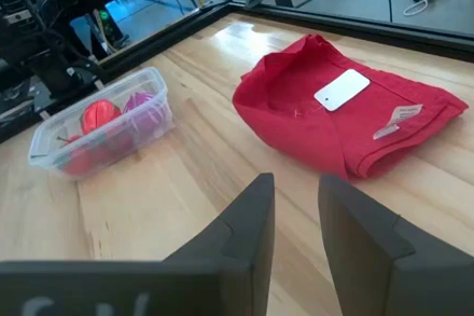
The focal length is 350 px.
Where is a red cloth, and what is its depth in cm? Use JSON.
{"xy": [321, 136], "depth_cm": 29.1}
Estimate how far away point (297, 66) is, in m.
0.386
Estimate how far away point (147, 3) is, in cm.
536.7
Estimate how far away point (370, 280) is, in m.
0.069
